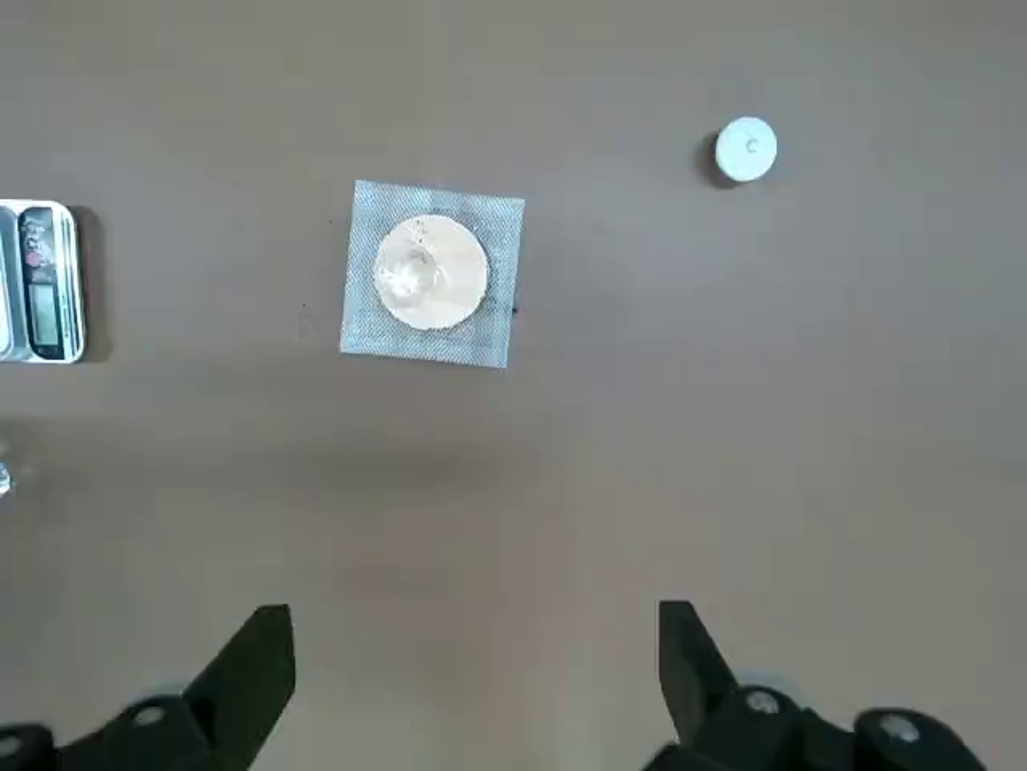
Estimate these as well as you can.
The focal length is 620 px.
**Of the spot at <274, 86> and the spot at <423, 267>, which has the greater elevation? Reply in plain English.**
The one that's higher is the spot at <423, 267>.

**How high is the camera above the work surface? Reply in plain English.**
The camera is 591 mm above the work surface.

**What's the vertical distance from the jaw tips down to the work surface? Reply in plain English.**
The fingertips are 446 mm off the work surface.

